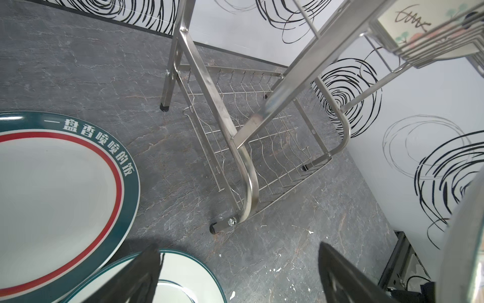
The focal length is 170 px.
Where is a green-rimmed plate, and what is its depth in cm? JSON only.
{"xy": [69, 179], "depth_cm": 20.8}
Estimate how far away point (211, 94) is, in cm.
19.0
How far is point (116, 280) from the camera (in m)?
0.065
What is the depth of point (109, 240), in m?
0.196
